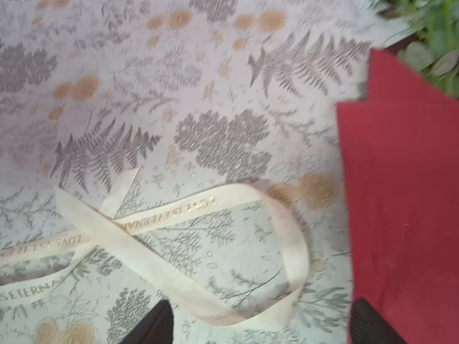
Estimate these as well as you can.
How close are the fingertips to the cream lettered ribbon, distance-wise?
0.258 m
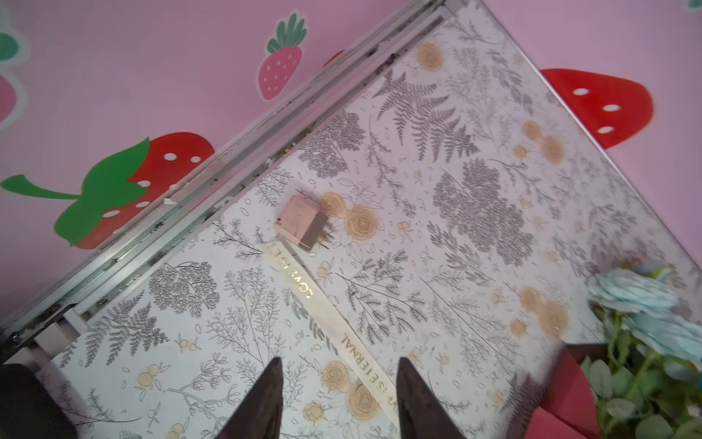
How close are the fingertips to the cream lettered ribbon, distance-wise?
0.181 m
